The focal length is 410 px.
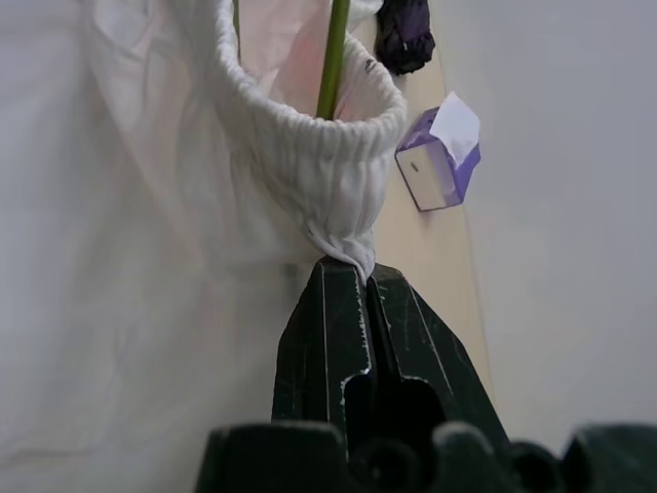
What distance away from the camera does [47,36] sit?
20.9cm

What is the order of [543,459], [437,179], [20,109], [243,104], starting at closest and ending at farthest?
[543,459], [243,104], [20,109], [437,179]

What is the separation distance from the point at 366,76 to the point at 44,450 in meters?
0.228

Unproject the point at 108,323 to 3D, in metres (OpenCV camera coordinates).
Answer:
(-0.115, 0.041, 0.213)

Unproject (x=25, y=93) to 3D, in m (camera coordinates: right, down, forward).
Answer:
(-0.148, -0.075, 0.198)

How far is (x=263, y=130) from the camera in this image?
0.069 m

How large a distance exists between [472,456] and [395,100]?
0.058m

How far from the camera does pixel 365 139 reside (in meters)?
0.065

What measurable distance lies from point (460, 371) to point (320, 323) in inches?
0.89

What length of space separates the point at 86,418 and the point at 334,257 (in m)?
0.203

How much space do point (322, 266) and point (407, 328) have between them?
1.9 centimetres

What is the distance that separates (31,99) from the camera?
19.9 cm

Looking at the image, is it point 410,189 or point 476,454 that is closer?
point 476,454

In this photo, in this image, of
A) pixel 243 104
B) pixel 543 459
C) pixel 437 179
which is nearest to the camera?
pixel 543 459

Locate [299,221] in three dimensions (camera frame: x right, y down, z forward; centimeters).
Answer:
(-0.5, -0.5, 7.8)

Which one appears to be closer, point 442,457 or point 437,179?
point 442,457

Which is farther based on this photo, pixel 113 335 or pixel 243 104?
pixel 113 335

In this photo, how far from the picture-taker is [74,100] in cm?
21.4

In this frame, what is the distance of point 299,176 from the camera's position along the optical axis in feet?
0.231

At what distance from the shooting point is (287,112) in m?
0.066

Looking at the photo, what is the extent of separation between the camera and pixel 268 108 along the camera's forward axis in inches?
2.63

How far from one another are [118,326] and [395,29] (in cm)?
44.2

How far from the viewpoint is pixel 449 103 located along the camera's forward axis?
20.83 inches
